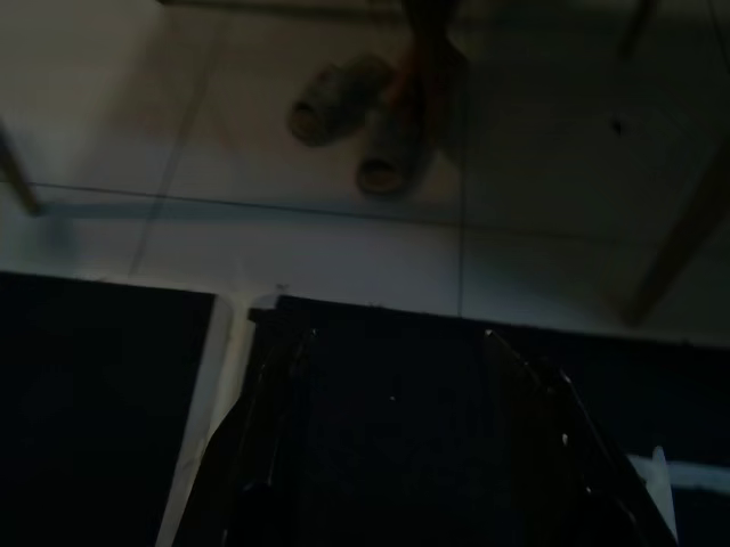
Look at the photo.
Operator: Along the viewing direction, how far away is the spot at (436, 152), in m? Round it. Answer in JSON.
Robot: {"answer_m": 0.90}
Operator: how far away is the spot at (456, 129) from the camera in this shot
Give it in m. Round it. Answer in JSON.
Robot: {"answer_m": 0.93}
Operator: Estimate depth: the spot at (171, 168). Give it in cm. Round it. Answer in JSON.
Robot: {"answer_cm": 86}
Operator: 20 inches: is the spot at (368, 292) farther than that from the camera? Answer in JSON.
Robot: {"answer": true}
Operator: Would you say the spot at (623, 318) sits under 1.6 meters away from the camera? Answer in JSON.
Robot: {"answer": true}
